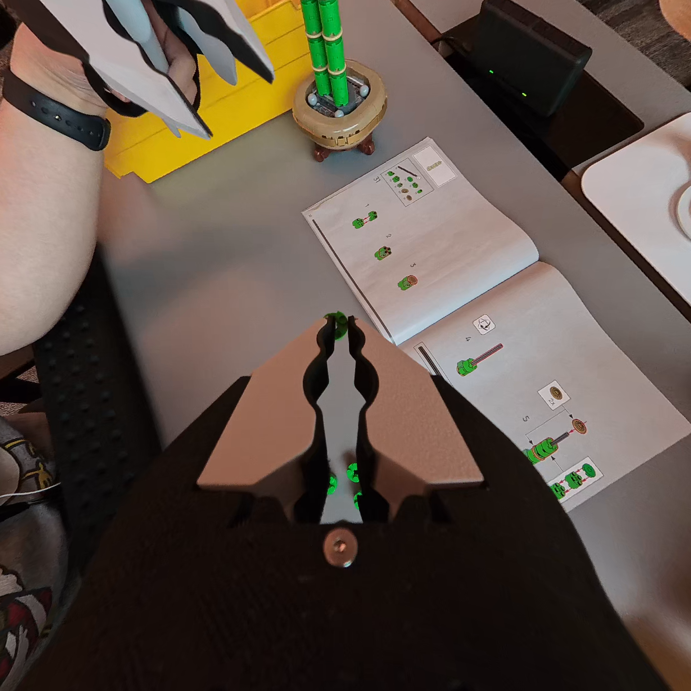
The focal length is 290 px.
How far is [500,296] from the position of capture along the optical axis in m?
0.28

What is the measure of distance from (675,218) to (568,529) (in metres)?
0.40

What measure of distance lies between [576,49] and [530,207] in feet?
0.46

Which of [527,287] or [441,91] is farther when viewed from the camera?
[441,91]

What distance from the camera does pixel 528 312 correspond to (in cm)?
27.9

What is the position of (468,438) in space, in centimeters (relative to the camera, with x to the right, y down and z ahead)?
(3.1, 2.4, 7.4)

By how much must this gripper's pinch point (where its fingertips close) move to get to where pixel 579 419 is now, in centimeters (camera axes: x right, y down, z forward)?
(20.9, 7.9, 10.4)

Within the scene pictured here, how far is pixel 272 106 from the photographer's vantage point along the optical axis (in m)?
0.36

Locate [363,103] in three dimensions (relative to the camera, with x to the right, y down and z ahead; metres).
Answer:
(0.018, -0.250, 0.300)

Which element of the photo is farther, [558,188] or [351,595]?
[558,188]

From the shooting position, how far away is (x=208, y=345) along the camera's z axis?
12.48 inches

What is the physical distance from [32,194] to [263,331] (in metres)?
0.22

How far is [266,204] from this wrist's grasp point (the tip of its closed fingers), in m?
0.27

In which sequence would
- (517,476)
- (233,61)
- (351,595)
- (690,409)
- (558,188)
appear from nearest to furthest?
(351,595)
(517,476)
(233,61)
(690,409)
(558,188)

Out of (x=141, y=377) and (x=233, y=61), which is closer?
(x=233, y=61)

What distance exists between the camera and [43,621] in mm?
243

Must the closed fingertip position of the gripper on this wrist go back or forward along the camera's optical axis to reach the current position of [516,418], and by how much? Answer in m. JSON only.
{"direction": "forward", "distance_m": 0.110}

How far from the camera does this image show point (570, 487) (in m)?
0.25

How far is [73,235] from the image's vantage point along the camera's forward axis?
26.9 cm

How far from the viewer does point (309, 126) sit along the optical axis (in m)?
0.31

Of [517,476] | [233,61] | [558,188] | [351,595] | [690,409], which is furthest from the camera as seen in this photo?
[558,188]

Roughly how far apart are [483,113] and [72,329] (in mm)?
528

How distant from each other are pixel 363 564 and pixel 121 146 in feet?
1.48

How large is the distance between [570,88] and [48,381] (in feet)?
2.07

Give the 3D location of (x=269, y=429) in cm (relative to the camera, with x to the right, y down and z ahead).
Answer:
(-2.0, 2.2, 7.7)

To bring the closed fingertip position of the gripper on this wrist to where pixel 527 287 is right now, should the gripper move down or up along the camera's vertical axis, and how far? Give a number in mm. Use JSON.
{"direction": "up", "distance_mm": 43}

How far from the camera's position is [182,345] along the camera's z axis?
32.0cm
